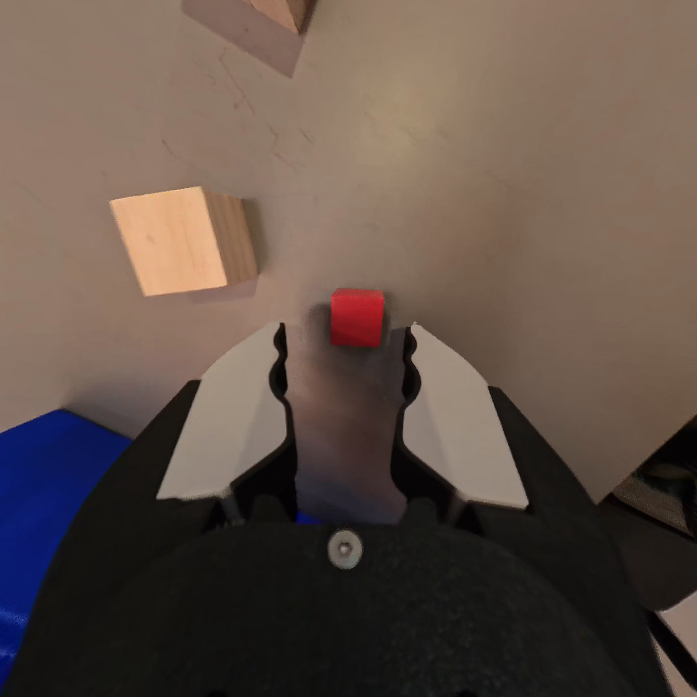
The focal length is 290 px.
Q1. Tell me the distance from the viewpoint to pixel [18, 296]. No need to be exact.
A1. The depth is 7 in.

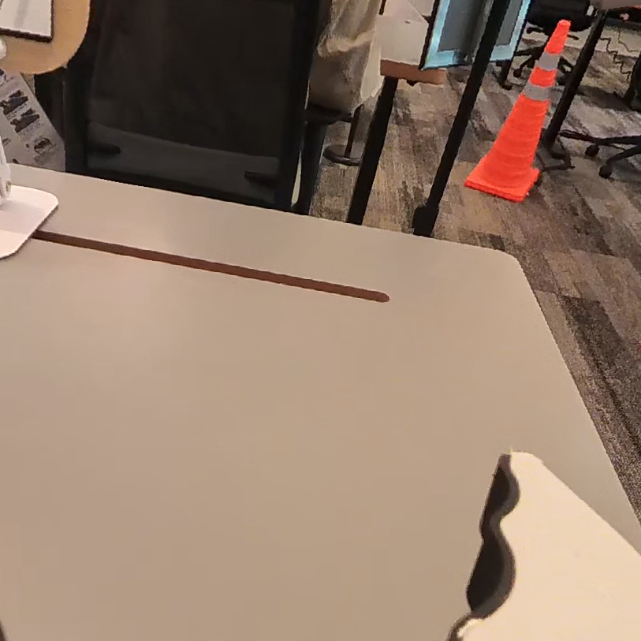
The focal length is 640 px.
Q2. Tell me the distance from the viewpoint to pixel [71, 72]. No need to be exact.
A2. The depth is 52 in.

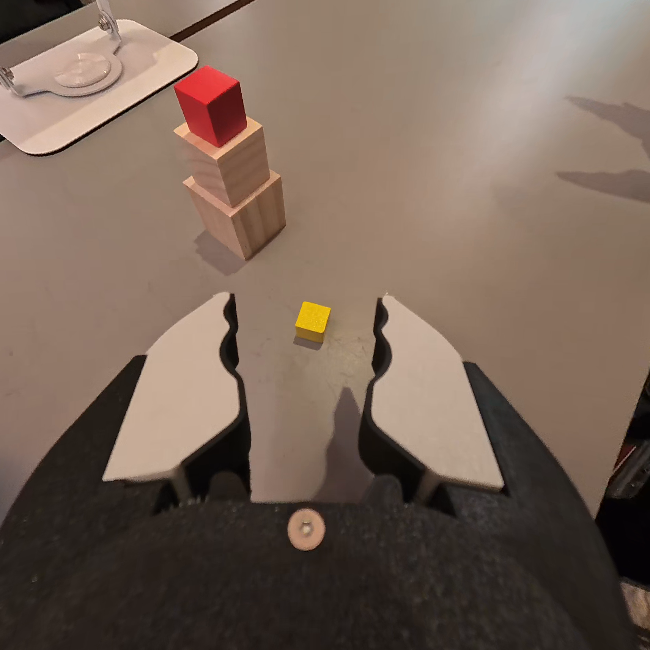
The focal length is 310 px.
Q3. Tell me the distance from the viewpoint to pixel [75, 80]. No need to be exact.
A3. The depth is 12 in.

